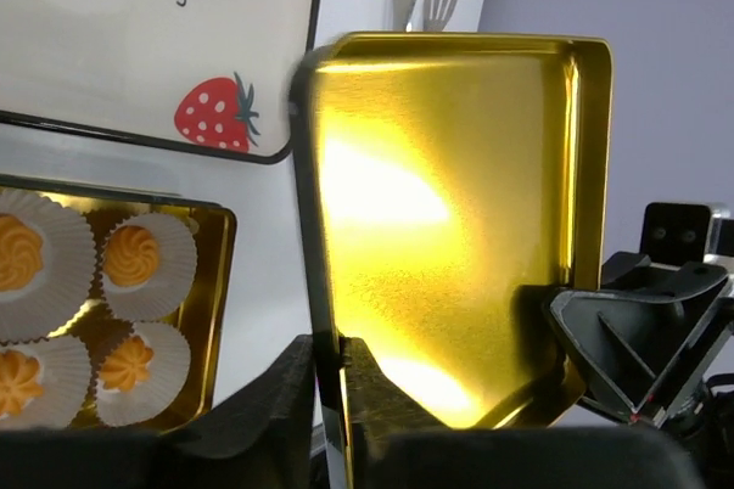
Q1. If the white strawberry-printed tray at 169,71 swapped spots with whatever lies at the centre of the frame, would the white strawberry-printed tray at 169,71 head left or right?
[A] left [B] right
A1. [B] right

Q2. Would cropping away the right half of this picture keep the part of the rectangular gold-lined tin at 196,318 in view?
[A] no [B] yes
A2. [B] yes

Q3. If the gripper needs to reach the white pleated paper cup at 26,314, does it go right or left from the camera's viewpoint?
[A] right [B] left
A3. [B] left

